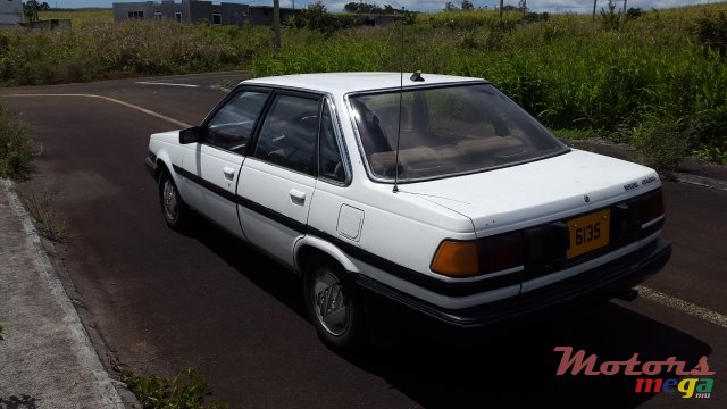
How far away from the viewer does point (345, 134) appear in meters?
3.55

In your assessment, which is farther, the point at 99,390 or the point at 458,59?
the point at 458,59

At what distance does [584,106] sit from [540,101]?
95 centimetres

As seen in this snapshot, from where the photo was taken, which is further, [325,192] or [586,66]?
[586,66]

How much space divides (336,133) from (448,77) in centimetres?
118

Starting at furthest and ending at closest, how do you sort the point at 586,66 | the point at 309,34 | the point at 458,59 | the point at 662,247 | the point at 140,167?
the point at 309,34 → the point at 458,59 → the point at 586,66 → the point at 140,167 → the point at 662,247

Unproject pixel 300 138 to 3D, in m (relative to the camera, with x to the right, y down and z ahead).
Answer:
(-0.40, -0.42, 3.95)

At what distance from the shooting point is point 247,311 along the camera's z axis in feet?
14.2

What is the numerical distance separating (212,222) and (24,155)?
4.84 m

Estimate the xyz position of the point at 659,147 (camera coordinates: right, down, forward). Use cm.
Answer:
(361, -70, 752)

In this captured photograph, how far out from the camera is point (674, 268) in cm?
491

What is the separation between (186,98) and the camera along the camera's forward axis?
16.7m

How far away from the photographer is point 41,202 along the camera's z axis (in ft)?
21.1

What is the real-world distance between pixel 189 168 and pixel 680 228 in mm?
4488

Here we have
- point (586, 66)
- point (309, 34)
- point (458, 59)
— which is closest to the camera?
point (586, 66)

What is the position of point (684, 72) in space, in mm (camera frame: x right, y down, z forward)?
(4513, -1861, 8680)

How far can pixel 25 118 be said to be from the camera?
1273 centimetres

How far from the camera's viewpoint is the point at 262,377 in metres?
3.48

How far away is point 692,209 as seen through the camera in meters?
6.28

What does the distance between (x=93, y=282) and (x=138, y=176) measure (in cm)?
357

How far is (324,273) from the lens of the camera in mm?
3643

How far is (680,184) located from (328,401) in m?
5.67

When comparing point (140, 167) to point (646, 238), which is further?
point (140, 167)
